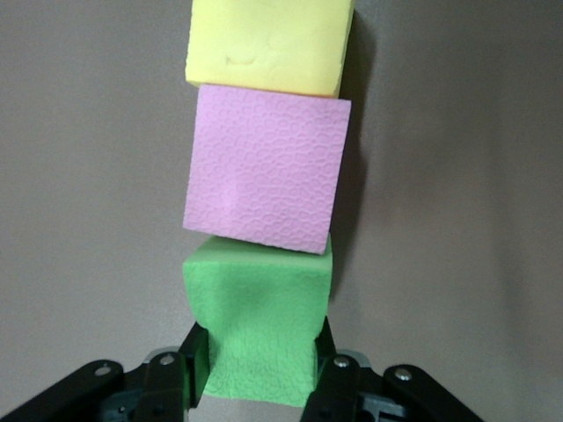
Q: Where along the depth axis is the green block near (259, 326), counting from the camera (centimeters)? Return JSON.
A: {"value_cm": 13.6}
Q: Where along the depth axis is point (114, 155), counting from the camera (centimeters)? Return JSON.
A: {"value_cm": 20.1}
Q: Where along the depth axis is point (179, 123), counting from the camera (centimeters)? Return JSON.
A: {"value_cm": 19.7}
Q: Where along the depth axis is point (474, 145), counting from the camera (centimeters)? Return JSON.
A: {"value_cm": 19.0}
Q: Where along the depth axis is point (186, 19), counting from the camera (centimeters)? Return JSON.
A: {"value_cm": 18.8}
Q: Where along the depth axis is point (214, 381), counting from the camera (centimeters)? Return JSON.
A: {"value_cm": 14.1}
